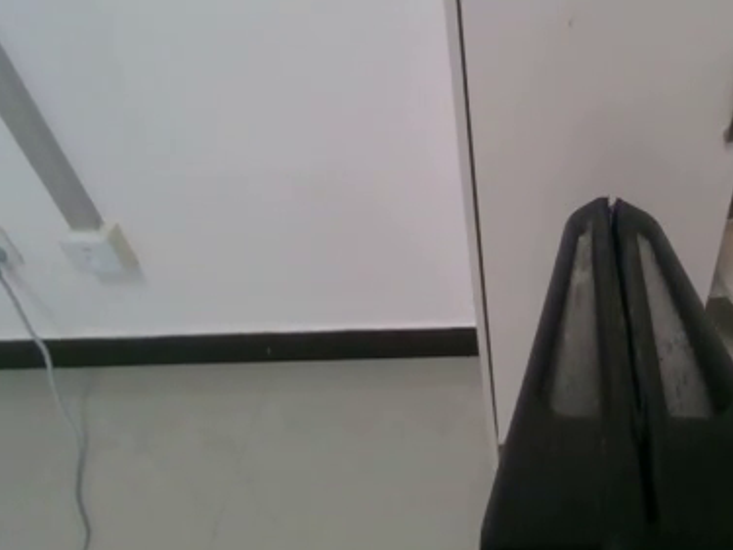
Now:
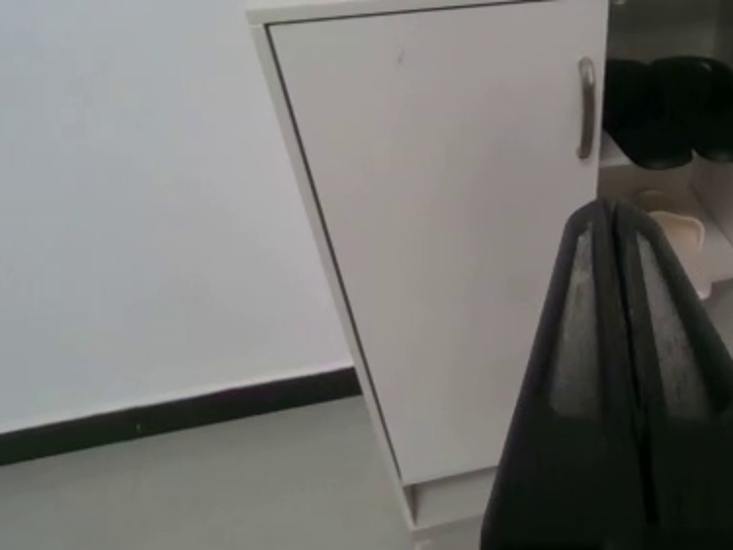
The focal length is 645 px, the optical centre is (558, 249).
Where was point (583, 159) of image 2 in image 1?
[729, 143]
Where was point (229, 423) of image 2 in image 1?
[345, 362]
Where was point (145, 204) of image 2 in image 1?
[307, 147]
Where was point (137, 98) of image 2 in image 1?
[316, 49]
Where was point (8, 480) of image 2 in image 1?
[160, 379]
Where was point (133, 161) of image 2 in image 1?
[304, 106]
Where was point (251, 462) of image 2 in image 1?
[360, 401]
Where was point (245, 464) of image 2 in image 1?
[355, 402]
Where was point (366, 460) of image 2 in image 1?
[464, 418]
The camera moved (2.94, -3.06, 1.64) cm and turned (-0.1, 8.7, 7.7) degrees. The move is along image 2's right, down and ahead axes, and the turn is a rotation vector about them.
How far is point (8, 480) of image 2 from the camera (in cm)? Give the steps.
Same point in image 1: (160, 379)
Lens distortion: small
Without the rotation = (160, 379) rotated by (0.1, -8.7, -7.7) degrees = (35, 458)
Disparity in x = 35 - 8 = 27 px
Pixels from centre = 35 - 558 = -523 px
Depth = (focal length · move right - pixels from centre · move ahead) / disparity = (645 · 2.94 - (-523) · 1.64) / 27 = (1896.3 - (-857.72)) / 27 = 2754.02 / 27 = 102.0 cm
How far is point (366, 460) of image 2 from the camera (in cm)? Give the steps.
Same point in image 1: (464, 418)
Lens distortion: small
Without the rotation = (464, 418) rotated by (0.1, -8.7, -7.7) degrees = (386, 440)
Disparity in x = 386 - 366 = 20 px
Pixels from centre = 386 - 558 = -172 px
Depth = (focal length · move right - pixels from centre · move ahead) / disparity = (645 · 2.94 - (-172) · 1.64) / 20 = (1896.3 - (-282.08)) / 20 = 2178.38 / 20 = 108.9 cm
